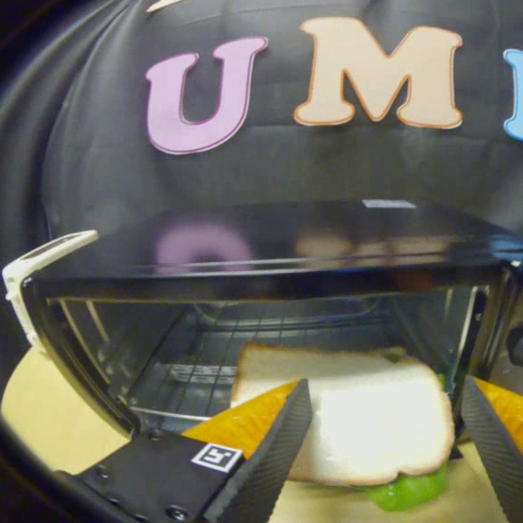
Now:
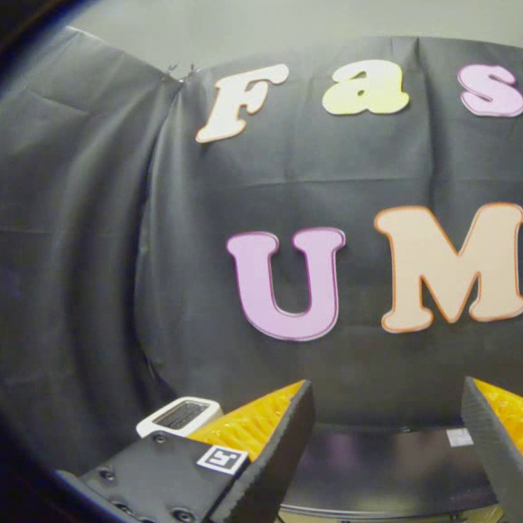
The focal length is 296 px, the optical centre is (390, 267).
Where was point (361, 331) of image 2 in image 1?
[271, 131]
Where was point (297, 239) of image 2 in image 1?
[218, 50]
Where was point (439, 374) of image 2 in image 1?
[359, 189]
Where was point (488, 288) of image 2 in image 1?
[419, 93]
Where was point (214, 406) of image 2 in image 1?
[89, 233]
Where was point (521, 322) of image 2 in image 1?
[457, 138]
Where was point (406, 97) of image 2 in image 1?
out of view
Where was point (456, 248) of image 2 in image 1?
[386, 52]
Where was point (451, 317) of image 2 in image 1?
[375, 114]
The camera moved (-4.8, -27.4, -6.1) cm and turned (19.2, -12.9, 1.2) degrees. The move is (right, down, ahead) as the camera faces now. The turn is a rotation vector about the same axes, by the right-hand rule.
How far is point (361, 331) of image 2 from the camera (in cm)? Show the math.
Same point in image 1: (271, 131)
Lens distortion: too large to triangulate
Estimated depth ≈ 64.8 cm
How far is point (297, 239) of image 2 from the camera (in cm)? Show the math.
Same point in image 1: (218, 50)
Lens distortion: too large to triangulate
Estimated depth ≈ 63.2 cm
